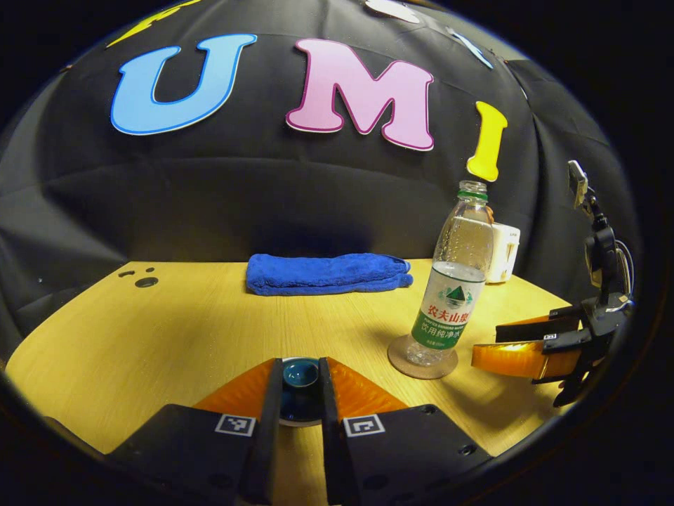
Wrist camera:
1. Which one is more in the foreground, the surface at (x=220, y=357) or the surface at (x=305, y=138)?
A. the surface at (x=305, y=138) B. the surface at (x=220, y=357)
B
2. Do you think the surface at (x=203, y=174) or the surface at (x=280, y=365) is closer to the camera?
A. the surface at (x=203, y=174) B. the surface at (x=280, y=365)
B
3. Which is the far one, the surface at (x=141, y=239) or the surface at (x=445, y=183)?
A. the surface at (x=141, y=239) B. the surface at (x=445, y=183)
B
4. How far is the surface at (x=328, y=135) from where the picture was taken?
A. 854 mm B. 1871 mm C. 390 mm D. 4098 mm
C
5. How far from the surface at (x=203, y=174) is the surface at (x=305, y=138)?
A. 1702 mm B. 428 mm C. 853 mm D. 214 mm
D
